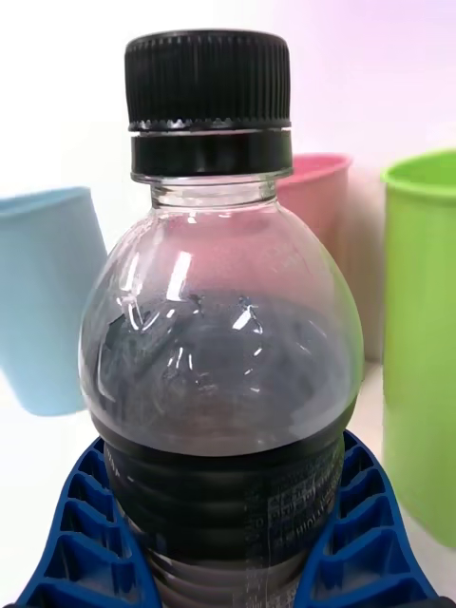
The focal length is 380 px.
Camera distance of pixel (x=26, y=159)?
About 64.4 centimetres

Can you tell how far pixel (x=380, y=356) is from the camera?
About 40.9 centimetres

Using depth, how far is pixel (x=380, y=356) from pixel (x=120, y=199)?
About 41.5 centimetres

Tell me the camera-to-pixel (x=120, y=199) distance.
About 55.2 centimetres

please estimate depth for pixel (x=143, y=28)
About 39.8 centimetres

